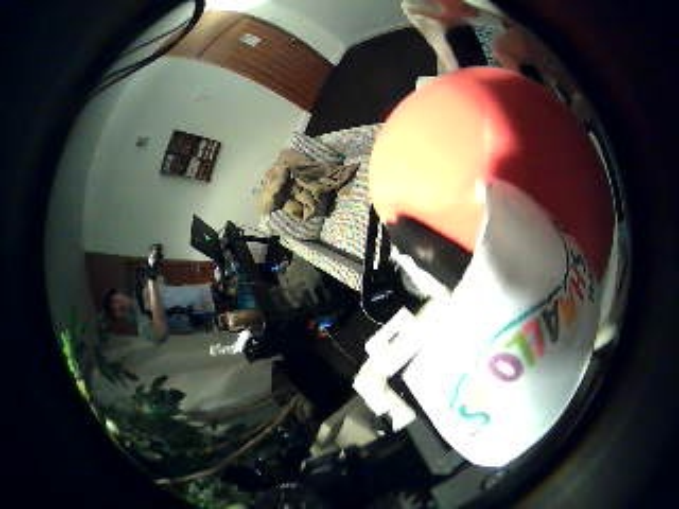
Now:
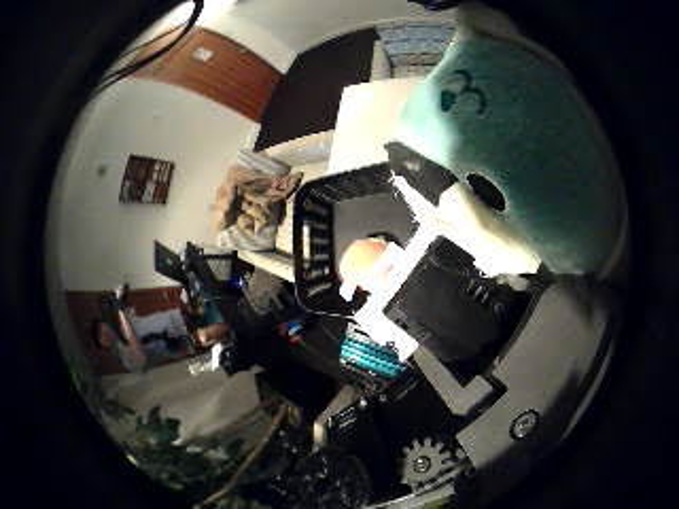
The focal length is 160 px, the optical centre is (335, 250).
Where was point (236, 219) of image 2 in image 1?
[284, 204]
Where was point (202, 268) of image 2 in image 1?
[240, 249]
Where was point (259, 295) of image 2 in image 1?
[295, 285]
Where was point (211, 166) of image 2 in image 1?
[258, 150]
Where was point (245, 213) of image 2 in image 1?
[293, 198]
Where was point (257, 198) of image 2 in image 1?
[309, 185]
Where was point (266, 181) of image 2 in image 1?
[319, 168]
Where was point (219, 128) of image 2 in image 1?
[269, 113]
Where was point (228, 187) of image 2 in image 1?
[279, 170]
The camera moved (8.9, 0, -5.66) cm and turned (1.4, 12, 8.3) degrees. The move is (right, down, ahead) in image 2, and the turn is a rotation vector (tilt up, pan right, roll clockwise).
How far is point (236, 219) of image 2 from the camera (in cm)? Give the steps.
Same point in image 1: (284, 204)
Lens distortion: too large to triangulate
Depth ≈ 83.5 cm
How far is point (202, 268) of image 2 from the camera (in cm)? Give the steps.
Same point in image 1: (240, 249)
Lens distortion: too large to triangulate
Depth ≈ 87.1 cm
